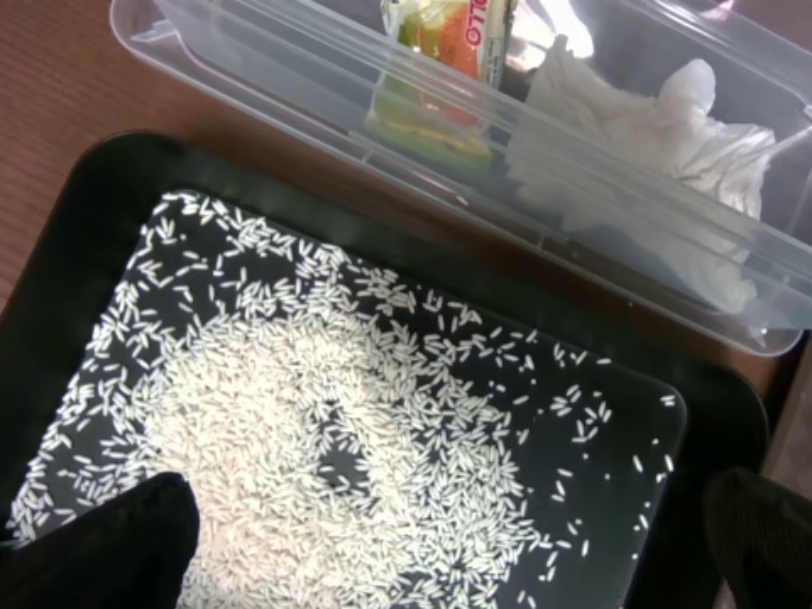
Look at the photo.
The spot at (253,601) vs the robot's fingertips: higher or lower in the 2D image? In the 2D image, the spot at (253,601) appears lower than the robot's fingertips.
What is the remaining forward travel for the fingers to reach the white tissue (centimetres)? 15.0 cm along the approach axis.
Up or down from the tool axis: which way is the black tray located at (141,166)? Move the gripper up.
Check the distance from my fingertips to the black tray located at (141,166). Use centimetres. Looks like 18.5 cm.
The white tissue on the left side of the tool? No.
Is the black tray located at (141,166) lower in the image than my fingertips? No.
